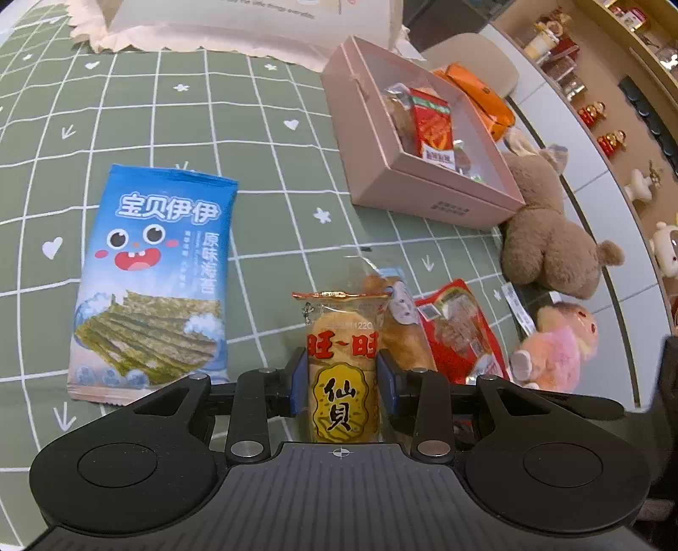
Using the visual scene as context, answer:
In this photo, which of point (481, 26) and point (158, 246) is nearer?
point (158, 246)

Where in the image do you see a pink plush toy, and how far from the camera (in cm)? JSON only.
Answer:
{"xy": [559, 343], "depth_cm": 28.2}

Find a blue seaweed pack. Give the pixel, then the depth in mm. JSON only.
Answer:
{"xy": [156, 271], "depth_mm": 151}

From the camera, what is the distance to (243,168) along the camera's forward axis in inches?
8.74

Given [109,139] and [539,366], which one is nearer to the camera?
[109,139]

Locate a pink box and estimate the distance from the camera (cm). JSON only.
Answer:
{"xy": [428, 186], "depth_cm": 25.3}

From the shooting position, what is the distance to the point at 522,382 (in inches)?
11.14

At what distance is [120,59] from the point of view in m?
0.196

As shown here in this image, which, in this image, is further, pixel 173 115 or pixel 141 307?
pixel 173 115

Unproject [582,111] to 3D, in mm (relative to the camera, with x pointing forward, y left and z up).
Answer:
(908, -1050, 726)

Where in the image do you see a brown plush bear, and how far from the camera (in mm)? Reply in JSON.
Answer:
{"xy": [546, 246], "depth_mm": 311}

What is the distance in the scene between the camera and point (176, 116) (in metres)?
0.208

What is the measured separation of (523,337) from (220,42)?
1.598ft

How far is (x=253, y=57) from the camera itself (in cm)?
28.1

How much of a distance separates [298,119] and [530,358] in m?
0.335

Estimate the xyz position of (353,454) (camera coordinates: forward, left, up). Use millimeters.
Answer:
(60, -3, -37)

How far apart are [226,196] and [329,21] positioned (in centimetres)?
29.7

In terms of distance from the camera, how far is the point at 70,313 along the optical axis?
0.421 ft

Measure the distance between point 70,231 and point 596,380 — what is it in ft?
4.561

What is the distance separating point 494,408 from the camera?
0.228 ft

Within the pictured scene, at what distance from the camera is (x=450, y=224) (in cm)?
32.7

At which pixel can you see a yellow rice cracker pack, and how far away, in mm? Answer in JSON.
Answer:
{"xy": [342, 364], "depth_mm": 138}
